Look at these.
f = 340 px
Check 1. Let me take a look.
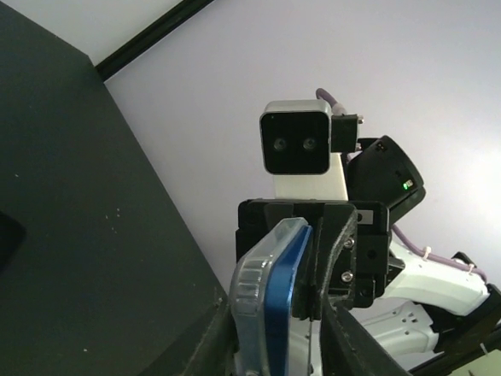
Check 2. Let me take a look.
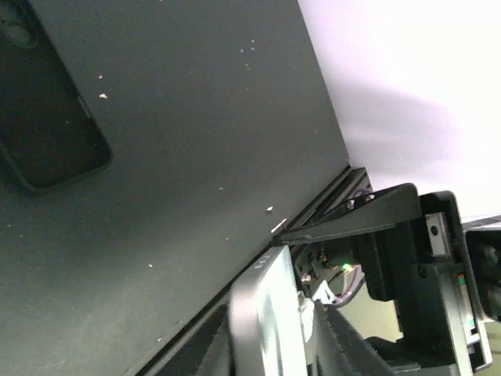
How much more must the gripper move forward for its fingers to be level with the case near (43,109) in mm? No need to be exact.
193

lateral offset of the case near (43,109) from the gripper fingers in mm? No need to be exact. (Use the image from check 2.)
left 185

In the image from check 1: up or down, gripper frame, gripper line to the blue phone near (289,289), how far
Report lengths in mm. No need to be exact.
up 14

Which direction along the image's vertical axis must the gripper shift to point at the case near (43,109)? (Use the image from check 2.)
up

